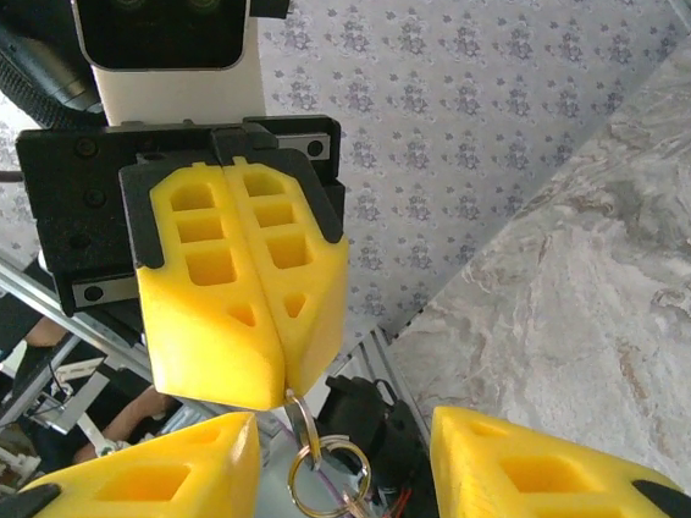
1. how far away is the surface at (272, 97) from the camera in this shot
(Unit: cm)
70.9 centimetres
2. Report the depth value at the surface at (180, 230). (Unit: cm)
11.3 centimetres
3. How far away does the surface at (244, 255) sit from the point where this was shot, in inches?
4.3 inches
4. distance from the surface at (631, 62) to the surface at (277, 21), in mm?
576 millimetres
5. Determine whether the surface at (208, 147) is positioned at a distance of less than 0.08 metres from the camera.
no
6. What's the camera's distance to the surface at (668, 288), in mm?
454 millimetres
